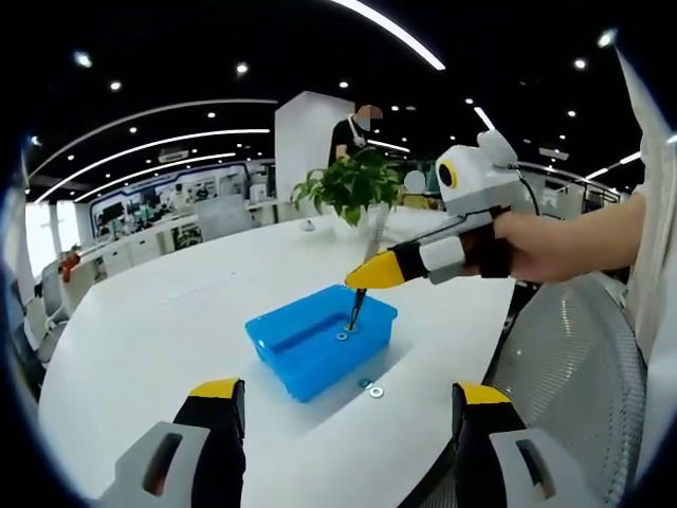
**Give me the range from the camera to the blue rectangular plastic container located at x=308, y=355. Give it in meters.**
Roughly 0.28 m.

**does pixel x=334, y=105 sit further than 5.9 m away from the lens**
no

**So which is further, pixel x=239, y=149 or pixel x=402, y=359?**
Pixel x=239, y=149 is the farther one.

**How far does the camera sit from pixel x=436, y=440? Give it in meters.**
Estimated at 0.16 m.

**How far is the blue rectangular plastic container located at x=308, y=355 from pixel x=436, y=440? Give it in meters.**
Around 0.19 m.

**what is distance of pixel x=198, y=177 to the camera
Give it in meters.**
Close to 3.73 m.

**What's the camera's distance to pixel x=200, y=183? Give it in meters.**
I'd say 3.80 m.

